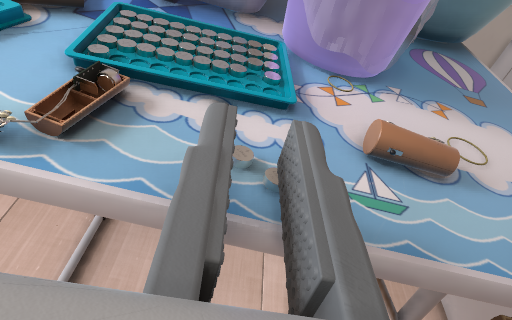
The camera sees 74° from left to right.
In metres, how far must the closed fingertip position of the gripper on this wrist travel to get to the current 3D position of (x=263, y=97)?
0.06

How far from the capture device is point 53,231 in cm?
76.1

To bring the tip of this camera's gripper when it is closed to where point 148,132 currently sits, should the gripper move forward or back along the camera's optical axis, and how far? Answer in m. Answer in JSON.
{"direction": "forward", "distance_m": 0.020}

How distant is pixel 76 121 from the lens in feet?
0.50

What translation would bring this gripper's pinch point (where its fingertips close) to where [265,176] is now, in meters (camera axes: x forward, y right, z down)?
(0.009, 0.003, 0.025)

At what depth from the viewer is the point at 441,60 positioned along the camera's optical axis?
0.38 meters

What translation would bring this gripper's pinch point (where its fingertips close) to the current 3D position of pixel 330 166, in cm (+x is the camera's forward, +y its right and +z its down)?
(3.6, 3.9, 2.1)

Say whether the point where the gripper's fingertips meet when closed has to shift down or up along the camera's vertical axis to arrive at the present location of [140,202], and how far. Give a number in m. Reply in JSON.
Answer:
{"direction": "down", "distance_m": 0.034}

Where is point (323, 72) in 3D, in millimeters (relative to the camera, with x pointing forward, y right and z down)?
(273, 54, -70)

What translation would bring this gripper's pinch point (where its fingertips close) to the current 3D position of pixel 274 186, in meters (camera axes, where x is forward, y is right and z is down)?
(0.007, 0.007, 0.030)

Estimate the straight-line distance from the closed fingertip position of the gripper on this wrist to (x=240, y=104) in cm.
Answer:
6.3

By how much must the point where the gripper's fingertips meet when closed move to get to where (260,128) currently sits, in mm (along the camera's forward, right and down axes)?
(46, 2, 0)

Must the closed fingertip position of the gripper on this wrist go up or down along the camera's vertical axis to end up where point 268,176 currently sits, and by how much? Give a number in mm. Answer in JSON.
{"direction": "down", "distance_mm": 25}

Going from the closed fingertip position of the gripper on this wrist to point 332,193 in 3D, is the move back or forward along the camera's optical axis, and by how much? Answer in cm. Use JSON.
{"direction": "back", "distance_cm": 5.0}

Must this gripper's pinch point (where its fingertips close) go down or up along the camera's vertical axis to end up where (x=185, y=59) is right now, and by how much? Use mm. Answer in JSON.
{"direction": "up", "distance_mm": 46}

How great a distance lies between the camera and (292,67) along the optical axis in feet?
0.87

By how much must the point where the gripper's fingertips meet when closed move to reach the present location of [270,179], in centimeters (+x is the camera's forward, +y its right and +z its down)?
(0.8, 0.6, 2.7)
